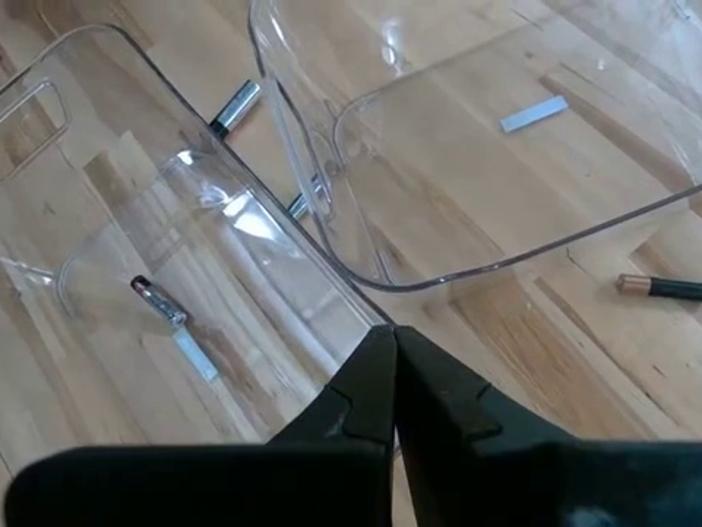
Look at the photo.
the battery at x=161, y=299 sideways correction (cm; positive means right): -13
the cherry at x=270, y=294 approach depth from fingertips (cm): Cherry not found.
